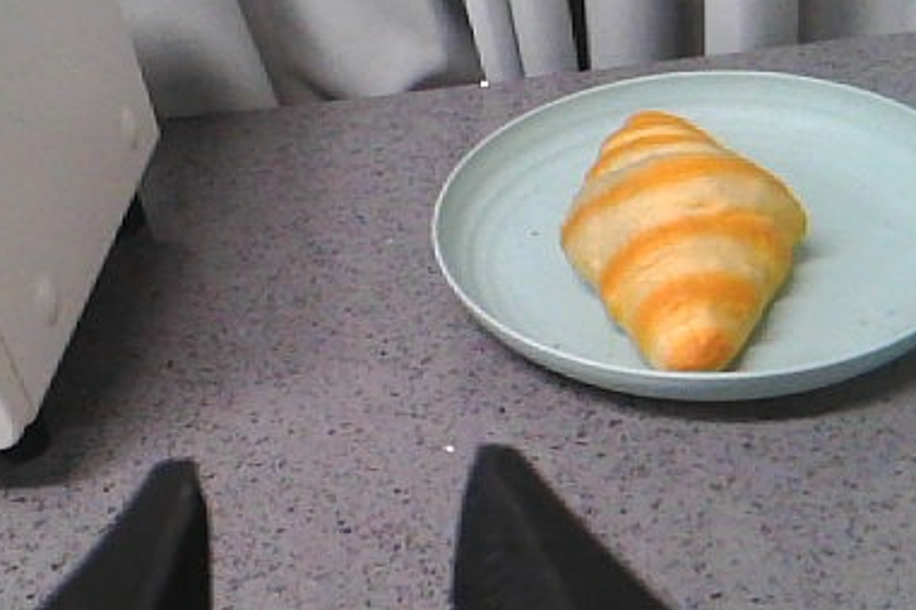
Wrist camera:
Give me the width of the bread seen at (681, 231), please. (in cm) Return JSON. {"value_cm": 7.9}
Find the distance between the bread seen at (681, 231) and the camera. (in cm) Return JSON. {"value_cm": 40.6}
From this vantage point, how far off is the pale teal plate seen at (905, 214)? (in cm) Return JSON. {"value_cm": 44.5}
